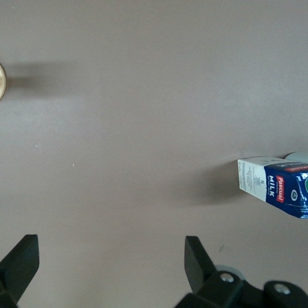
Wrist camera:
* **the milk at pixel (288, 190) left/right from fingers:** right by 27.6 centimeters
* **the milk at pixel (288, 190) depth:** 40.7 centimeters
